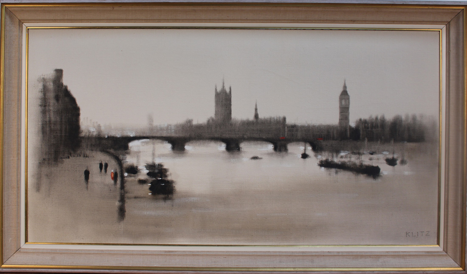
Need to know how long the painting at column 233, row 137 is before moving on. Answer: 96.0 cm.
